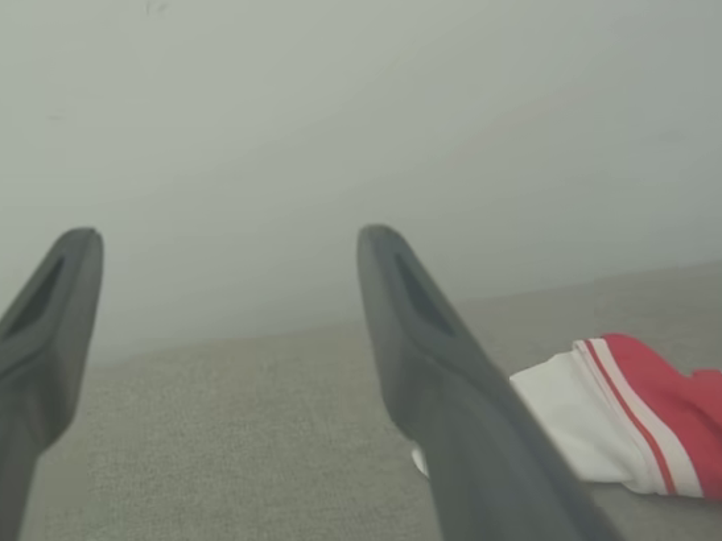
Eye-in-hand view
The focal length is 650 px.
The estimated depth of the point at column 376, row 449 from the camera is 37.8 centimetres.
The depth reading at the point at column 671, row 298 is 54.2 centimetres.
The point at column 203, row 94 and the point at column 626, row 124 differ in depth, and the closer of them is the point at column 203, row 94.
